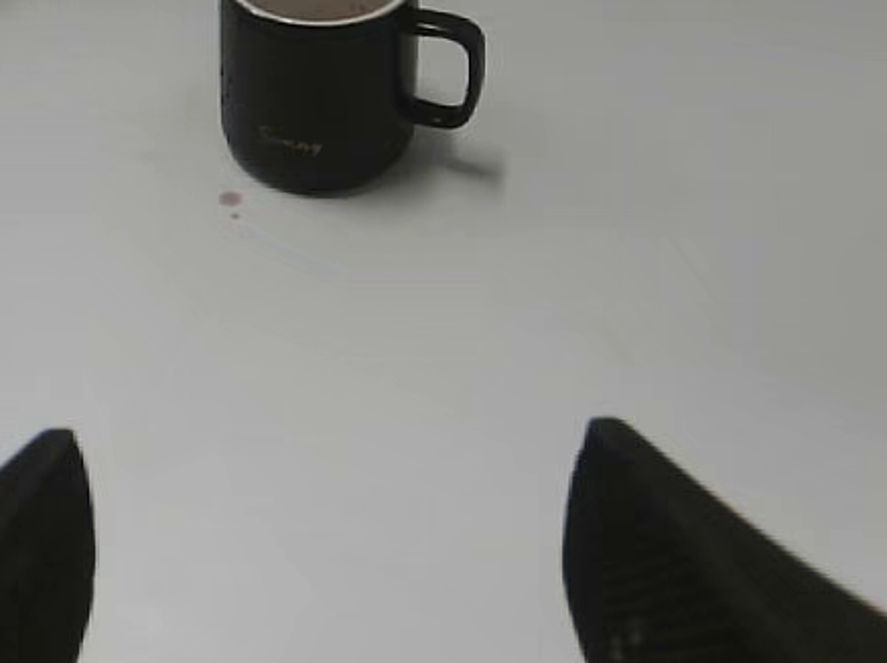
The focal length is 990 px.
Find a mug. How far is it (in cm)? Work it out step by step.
Location: (283, 49)
Edge pixels: (222, 55), (484, 55)
Size in pixels = 484 - 222 = 262 px
True size ≈ 10.7 cm
Distance from the camera = focal length · true size / size in pixels = 990 · 10.7 / 262 = 40.4 cm
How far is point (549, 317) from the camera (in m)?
0.408
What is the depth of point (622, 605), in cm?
10.4
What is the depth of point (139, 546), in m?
0.341
